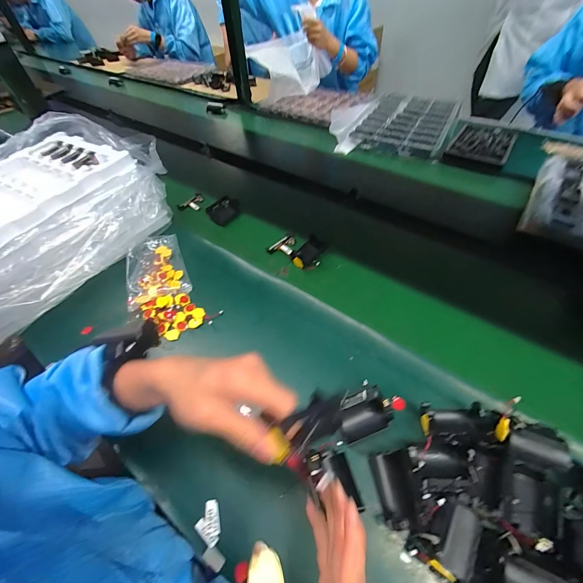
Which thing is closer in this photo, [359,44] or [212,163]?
[212,163]

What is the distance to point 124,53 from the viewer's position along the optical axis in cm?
162.7

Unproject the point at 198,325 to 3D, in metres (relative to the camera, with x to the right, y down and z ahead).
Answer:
(-0.163, 0.060, 0.489)

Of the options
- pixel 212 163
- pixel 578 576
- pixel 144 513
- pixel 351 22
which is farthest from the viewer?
pixel 351 22

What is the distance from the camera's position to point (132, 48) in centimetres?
159.6

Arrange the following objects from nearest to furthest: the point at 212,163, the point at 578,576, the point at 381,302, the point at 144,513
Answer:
the point at 578,576 < the point at 144,513 < the point at 381,302 < the point at 212,163

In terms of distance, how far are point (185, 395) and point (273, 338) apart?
0.258 metres

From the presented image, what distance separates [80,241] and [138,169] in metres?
0.182

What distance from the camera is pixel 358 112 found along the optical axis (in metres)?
0.956

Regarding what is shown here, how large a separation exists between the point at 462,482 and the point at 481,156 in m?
0.795

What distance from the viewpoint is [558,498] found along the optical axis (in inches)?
12.45

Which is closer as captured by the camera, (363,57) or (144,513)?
(144,513)

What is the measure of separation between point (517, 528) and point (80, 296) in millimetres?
752

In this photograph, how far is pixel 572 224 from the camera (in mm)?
523

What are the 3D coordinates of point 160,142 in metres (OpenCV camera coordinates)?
(-0.469, -0.533, 1.000)

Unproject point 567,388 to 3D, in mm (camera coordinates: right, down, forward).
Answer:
(411, 145, 416)

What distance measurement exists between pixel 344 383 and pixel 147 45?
2105 millimetres

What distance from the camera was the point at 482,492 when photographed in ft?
1.033

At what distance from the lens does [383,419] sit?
1.227ft

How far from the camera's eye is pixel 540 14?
1.226m

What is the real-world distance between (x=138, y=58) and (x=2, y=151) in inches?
59.80

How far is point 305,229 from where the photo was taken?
61.4 centimetres

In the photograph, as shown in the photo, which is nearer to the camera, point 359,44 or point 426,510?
point 426,510
